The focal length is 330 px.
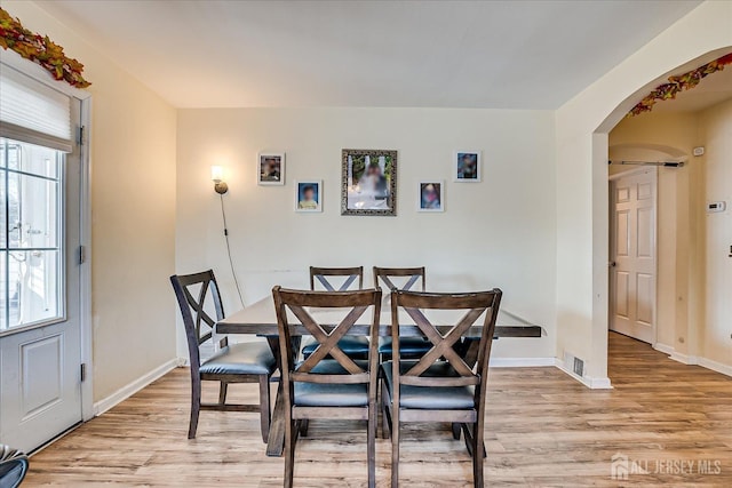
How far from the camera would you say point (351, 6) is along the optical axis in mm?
1792

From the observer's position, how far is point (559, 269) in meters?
3.15

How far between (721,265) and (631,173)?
1.48 m

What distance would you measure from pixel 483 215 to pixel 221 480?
2834 millimetres

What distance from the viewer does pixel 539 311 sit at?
10.4 feet

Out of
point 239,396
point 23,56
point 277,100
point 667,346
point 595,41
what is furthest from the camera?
point 667,346

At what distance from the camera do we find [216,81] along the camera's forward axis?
263 cm

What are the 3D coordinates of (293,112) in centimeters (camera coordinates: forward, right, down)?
(315, -70, -127)

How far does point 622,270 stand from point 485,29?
3805mm

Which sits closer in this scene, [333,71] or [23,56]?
[23,56]

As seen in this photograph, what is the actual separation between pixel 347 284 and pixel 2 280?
6.67 feet

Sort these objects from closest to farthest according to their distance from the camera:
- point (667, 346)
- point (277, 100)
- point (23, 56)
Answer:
point (23, 56) < point (277, 100) < point (667, 346)

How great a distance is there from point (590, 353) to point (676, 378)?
0.89m

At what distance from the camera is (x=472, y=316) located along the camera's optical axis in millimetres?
1438

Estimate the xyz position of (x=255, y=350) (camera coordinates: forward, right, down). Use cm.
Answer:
(208, -70, 67)

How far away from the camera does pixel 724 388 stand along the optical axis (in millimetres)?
2660

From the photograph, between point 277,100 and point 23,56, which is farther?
point 277,100

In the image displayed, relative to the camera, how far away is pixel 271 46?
7.09ft

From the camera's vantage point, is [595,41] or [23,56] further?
[595,41]

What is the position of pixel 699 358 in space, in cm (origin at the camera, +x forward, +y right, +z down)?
(317, 323, 111)

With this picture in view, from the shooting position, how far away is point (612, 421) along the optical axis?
7.10 ft

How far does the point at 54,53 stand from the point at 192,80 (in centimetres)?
90

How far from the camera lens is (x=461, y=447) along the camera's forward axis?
1879 millimetres
